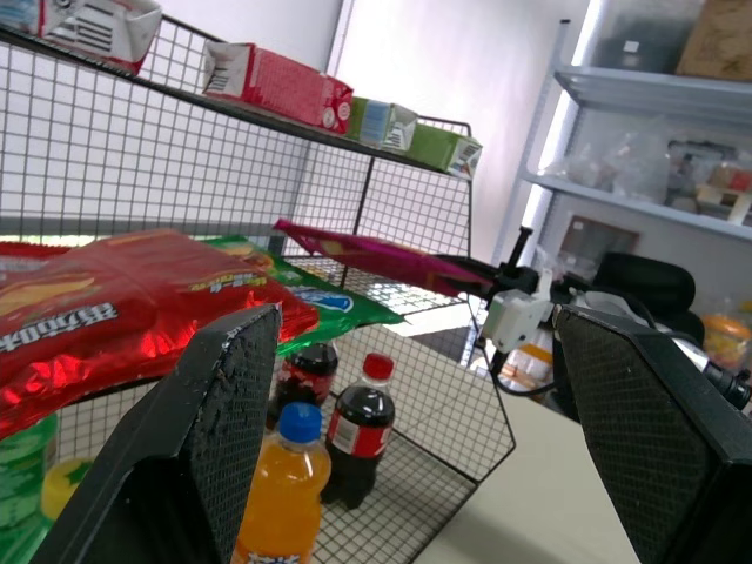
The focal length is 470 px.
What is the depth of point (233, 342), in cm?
7.6
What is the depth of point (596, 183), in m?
1.524
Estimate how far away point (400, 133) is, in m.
0.423
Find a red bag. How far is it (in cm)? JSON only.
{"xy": [108, 316], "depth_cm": 19.4}
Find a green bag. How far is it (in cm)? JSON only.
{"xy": [346, 310], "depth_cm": 30.7}
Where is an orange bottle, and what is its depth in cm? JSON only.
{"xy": [288, 535], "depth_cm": 30.1}
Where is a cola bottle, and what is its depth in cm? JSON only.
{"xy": [361, 422], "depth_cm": 40.8}
